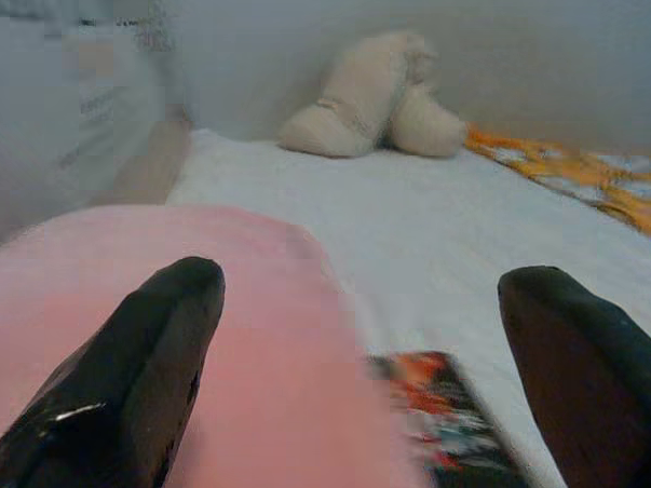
**Question:** How far does the camera sit from the surface at (19, 38)?
[A] 0.75 m
[B] 3.35 m
[C] 0.36 m
[D] 1.59 m
**Answer:** C

**Question:** What's the distance to the surface at (160, 199) from the camera position?
[A] 0.69 m
[B] 0.33 m
**Answer:** A

**Question:** Of the surface at (207, 334) and the surface at (601, 364), which sits deeper in the scene?
[A] the surface at (601, 364)
[B] the surface at (207, 334)
**Answer:** B

**Question:** How far off is the surface at (643, 185) from whoever took this picture?
[A] 1.12 m
[B] 1.87 m
**Answer:** A

**Question:** Which object, the surface at (144, 290) or the surface at (388, 272), has more distance to the camera?
[A] the surface at (388, 272)
[B] the surface at (144, 290)
**Answer:** A

